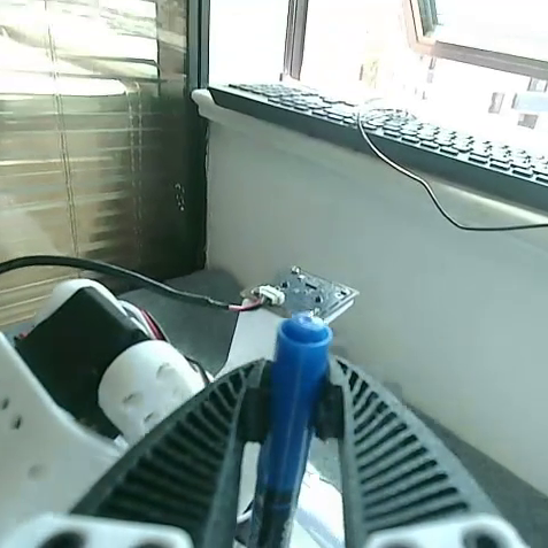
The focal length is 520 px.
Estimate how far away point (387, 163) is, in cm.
48.9
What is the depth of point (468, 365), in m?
0.541
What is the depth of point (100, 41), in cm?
62.8
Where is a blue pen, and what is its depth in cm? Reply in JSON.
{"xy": [299, 370], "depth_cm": 11.6}
